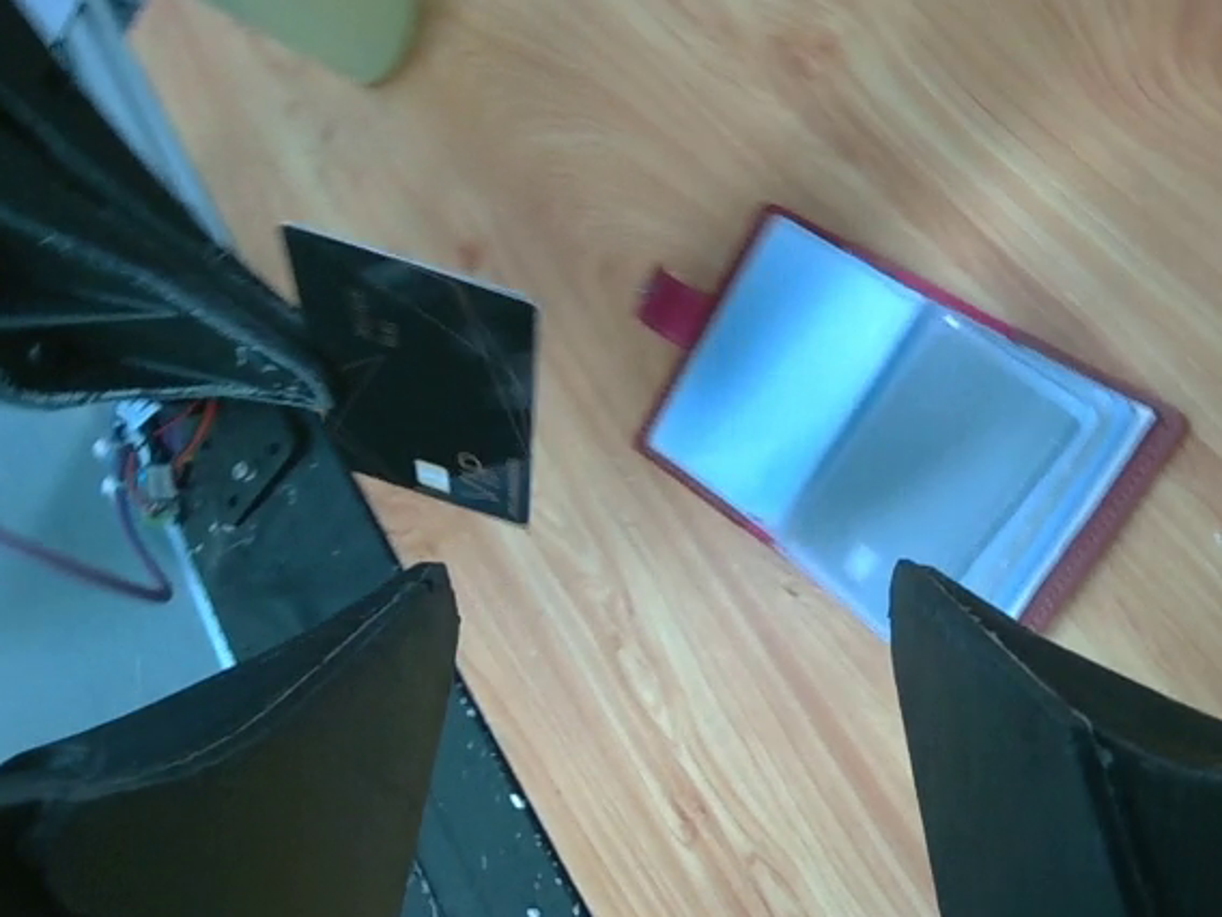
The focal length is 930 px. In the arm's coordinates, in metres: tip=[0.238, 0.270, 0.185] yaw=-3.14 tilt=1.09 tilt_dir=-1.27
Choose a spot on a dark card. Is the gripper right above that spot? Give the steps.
Dark card: pixel (422, 336)
Where the gripper would land: (923, 588)
Gap right in the picture ≈ -0.060 m
Gap up in the picture ≈ 0.052 m
Picture right, in the arm's axes = (cos(yaw), sin(yaw)) = (cos(-3.14), sin(-3.14)) = (-1.000, -0.002)
Picture up, in the arm's axes = (-sin(yaw), cos(yaw)) = (0.002, -1.000)
Move = gap right × picture right + gap up × picture up = -0.060 × (-1.000, -0.002) + 0.052 × (0.002, -1.000) = (0.060, -0.052) m
Goal = tip + move = (0.238, 0.270) + (0.060, -0.052) = (0.298, 0.218) m
Length of the move = √(0.060² + (-0.052)²) = 0.079 m
Lined up (within 0.02 m)? 0.079 ≥ 0.02, so no
